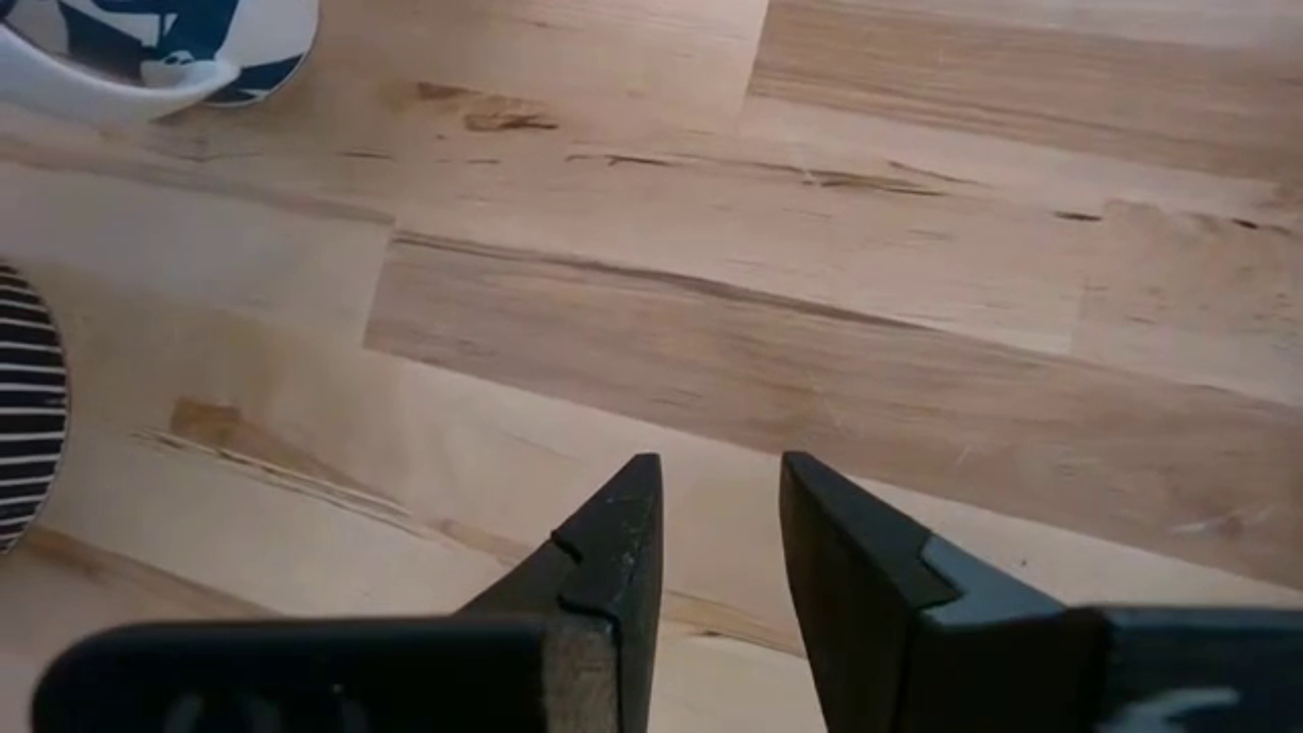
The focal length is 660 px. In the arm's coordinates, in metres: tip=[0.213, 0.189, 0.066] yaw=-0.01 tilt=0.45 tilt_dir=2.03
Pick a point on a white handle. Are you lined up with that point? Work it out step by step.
White handle: at (47, 84)
Going straight down, the gripper lands at: (760, 444)
Gap right in the image ≈ -0.152 m
Gap up in the image ≈ 0.082 m
Image right, in the arm's axes = (cos(yaw), sin(yaw)) = (cos(-0.01), sin(-0.01)) = (1.000, -0.010)
Image up, in the arm's axes = (-sin(yaw), cos(yaw)) = (0.010, 1.000)
Move = gap right * image right + gap up * image up = -0.152 * (1.000, -0.010) + 0.082 * (0.010, 1.000) = (-0.151, 0.084) m
New position = tip + move = (0.213, 0.189) + (-0.151, 0.084) = (0.062, 0.273) m
Distance to move = sqrt((-0.151)^2 + 0.084^2) = 0.173 m
Lined up (within 0.02 m)? 0.173 >= 0.02, so no
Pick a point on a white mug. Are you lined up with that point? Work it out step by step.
White mug: at (233, 39)
Going straight down, the gripper lands at: (760, 444)
Gap right in the image ≈ -0.152 m
Gap up in the image ≈ 0.118 m
Image right, in the arm's axes = (cos(yaw), sin(yaw)) = (cos(-0.01), sin(-0.01)) = (1.000, -0.010)
Image up, in the arm's axes = (-sin(yaw), cos(yaw)) = (0.010, 1.000)
Move = gap right * image right + gap up * image up = -0.152 * (1.000, -0.010) + 0.118 * (0.010, 1.000) = (-0.151, 0.120) m
New position = tip + move = (0.213, 0.189) + (-0.151, 0.120) = (0.062, 0.309) m
Distance to move = sqrt((-0.151)^2 + 0.120^2) = 0.193 m
Lined up (within 0.02 m)? 0.193 >= 0.02, so no
